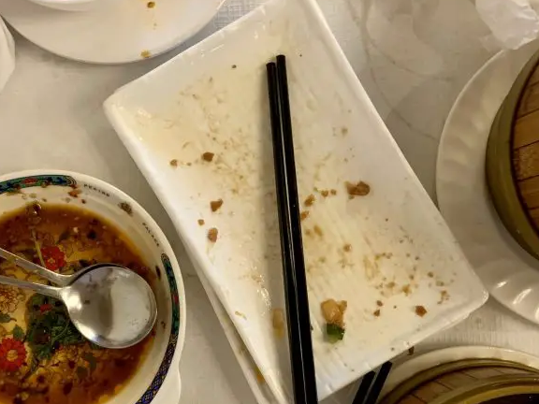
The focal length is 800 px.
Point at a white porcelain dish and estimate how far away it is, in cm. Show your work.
Pixel: (329, 155)
Opposite edges: (187, 50), (408, 346)
Apparent size = √((408 - 187)² + (346 - 50)²) = 369 px
Actual size ≈ 20.9 cm
Distance = focal length · actual size / apparent size = 800 · 20.9 / 369 = 45.3 cm
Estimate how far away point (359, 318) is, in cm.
44.6
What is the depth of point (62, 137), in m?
0.470
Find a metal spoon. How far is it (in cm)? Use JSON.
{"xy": [83, 297], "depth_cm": 44.4}
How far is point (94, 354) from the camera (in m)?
0.462
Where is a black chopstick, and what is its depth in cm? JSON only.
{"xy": [297, 298], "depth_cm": 43.0}
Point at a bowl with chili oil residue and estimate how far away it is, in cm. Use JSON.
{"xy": [29, 334], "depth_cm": 46.1}
